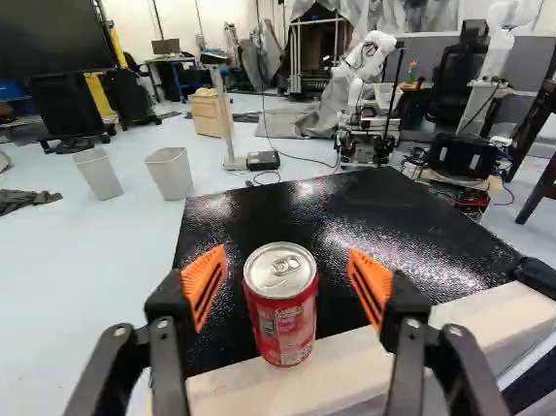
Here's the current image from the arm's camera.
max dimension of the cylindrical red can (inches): 4.4
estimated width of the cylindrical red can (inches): 2.0
